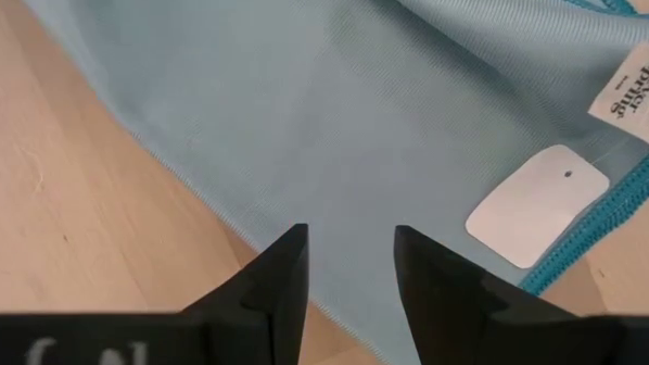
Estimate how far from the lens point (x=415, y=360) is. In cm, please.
I'd say 15.3 centimeters.
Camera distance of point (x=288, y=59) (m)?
Point (x=288, y=59) sits about 0.150 meters away.
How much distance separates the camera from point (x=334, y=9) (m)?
It's 0.148 meters away.
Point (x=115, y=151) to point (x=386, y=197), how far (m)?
They're about 0.122 meters apart.
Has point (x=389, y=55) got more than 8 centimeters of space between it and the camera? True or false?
True
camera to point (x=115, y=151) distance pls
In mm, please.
Roughly 156 millimeters.
